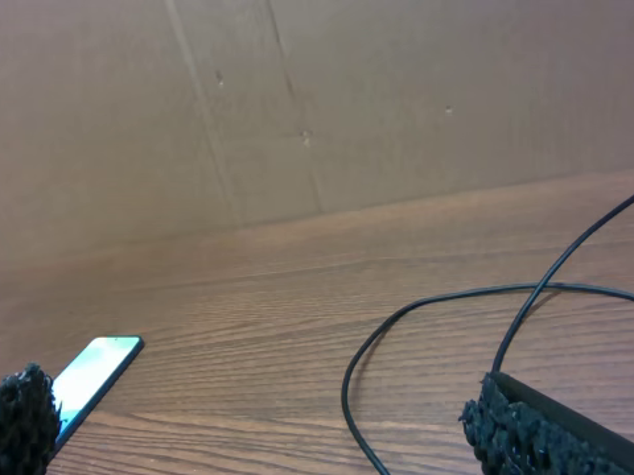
Question: Work out which of pixel (605, 355) and pixel (350, 184) is closer to the camera. Tell me briefly.
Answer: Pixel (605, 355), by the look of it.

Question: depth of pixel (538, 75)
Use m. Tell me briefly.
Answer: The camera is 0.521 metres from pixel (538, 75).

Question: So is pixel (44, 360) further from the camera than 0.2 metres, would you say? True or false?
Answer: true

Question: Need depth of pixel (173, 403) from the camera. Use m. Tell me briefly.
Answer: That's 0.366 metres.

